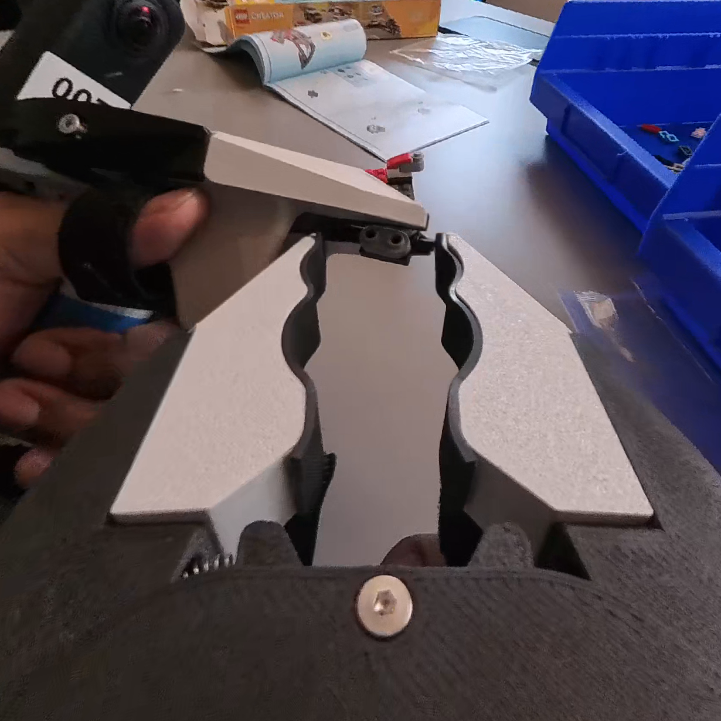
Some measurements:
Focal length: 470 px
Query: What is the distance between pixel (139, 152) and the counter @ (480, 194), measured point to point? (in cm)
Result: ~25.6 cm
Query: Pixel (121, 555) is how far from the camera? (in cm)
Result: ~6.4 cm
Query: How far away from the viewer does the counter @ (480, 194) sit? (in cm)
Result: ~32.6 cm
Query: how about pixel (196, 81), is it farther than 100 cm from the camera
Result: no
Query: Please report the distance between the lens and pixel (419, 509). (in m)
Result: ~0.193 m
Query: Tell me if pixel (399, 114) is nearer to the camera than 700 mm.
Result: yes
